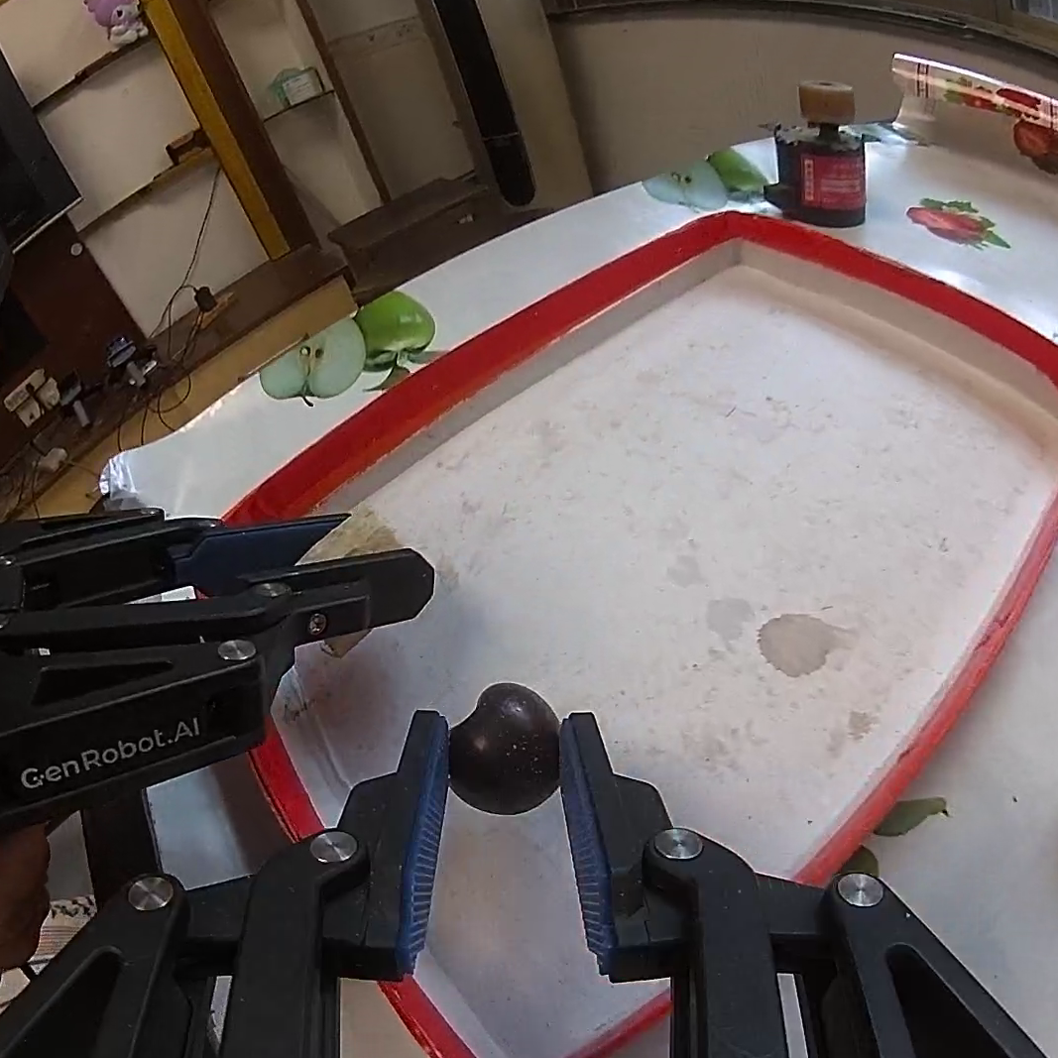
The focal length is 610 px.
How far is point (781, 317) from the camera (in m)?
0.24
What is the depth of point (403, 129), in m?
1.64
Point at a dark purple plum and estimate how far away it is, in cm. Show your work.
Location: (504, 759)
Edges: (504, 683), (504, 815)
Span in the image = 815 - 683 = 132 px
Physical span ~ 2.8 cm
Depth = focal length * physical span / span in the image = 610 * 2.8 / 132 = 12.9 cm
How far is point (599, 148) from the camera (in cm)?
171.4
